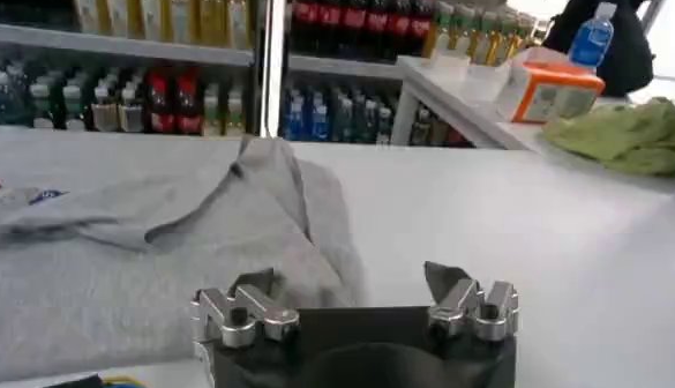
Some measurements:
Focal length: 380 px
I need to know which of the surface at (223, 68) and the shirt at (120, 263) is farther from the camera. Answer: the surface at (223, 68)
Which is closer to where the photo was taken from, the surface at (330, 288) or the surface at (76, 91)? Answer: the surface at (330, 288)
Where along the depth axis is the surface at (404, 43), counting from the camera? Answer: 1.190 metres
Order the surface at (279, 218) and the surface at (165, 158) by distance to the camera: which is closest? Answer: the surface at (279, 218)
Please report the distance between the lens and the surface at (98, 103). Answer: 1.058 metres
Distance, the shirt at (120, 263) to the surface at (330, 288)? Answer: 0.134 metres
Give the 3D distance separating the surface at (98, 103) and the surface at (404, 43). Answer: 0.909 metres
